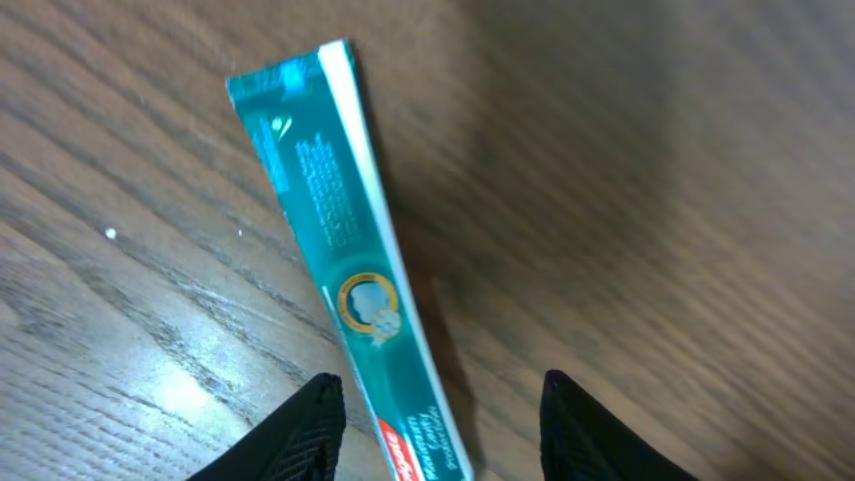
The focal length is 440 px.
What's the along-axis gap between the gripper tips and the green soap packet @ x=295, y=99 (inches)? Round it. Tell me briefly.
About 2 inches, forward only.
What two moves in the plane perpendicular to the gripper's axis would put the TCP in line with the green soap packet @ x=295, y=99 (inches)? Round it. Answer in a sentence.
Translate 1 inch left and 2 inches up.
